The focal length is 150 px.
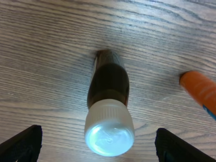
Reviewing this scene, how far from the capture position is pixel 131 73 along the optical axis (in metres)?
0.186

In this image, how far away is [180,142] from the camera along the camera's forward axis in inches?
2.91

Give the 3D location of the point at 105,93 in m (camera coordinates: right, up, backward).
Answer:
(-0.002, -0.009, -0.100)

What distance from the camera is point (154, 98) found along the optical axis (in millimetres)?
203

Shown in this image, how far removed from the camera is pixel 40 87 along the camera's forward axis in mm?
192

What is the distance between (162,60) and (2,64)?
200mm

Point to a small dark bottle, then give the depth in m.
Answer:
(108, 85), 0.107 m

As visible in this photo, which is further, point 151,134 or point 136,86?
point 151,134

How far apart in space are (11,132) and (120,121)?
0.229 m

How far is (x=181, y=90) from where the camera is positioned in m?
0.198

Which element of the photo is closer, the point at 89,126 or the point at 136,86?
the point at 89,126

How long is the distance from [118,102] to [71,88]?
0.117m

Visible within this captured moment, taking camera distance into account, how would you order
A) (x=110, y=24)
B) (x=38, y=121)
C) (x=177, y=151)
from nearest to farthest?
1. (x=177, y=151)
2. (x=110, y=24)
3. (x=38, y=121)

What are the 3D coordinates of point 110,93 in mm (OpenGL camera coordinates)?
(1, -9, -100)

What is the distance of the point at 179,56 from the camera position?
178mm

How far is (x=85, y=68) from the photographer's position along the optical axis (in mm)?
182

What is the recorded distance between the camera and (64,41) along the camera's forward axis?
0.547 feet

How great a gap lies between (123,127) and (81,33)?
0.399ft
